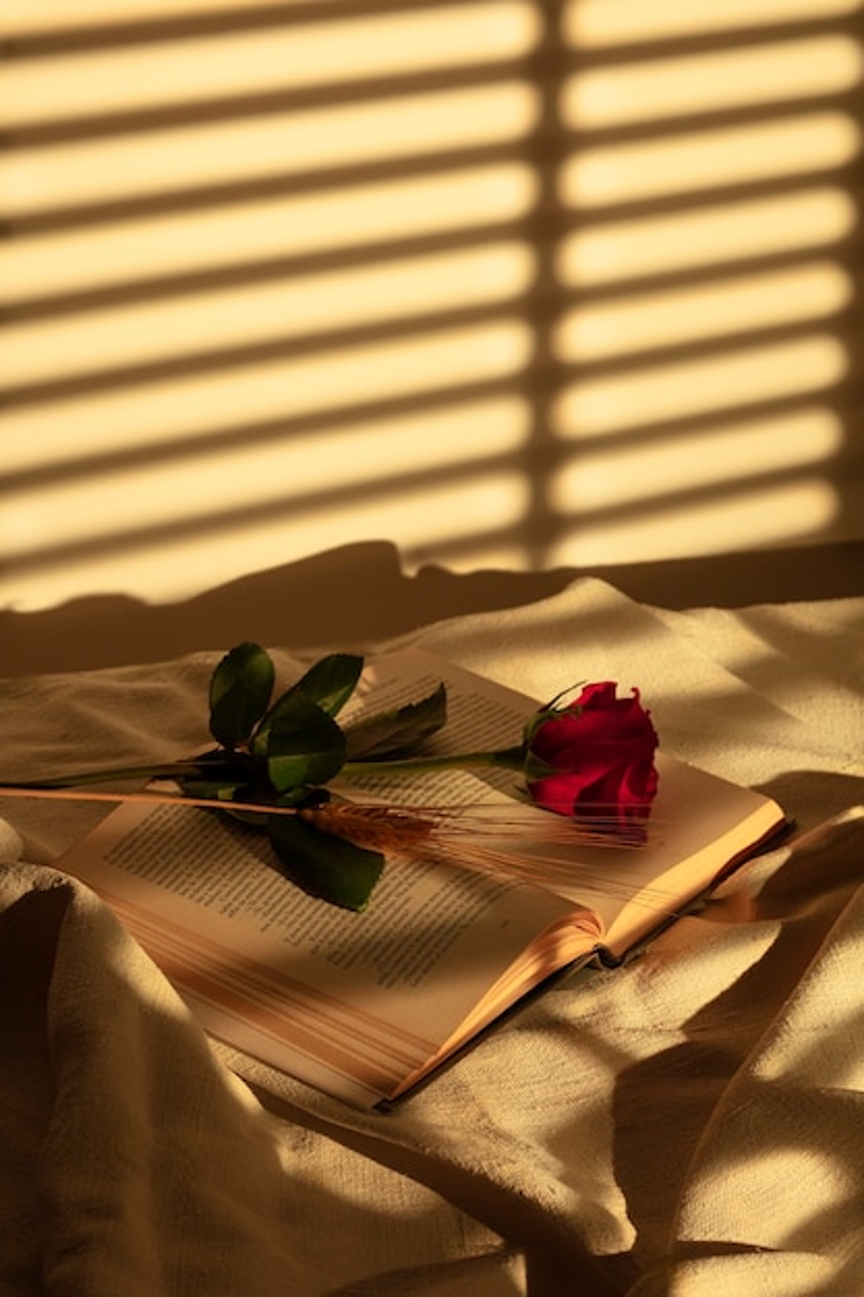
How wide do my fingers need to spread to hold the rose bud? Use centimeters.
~5.5 centimeters.
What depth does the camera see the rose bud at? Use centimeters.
~109.8 centimeters.
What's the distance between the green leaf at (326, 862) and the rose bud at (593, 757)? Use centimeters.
~11.3 centimeters.
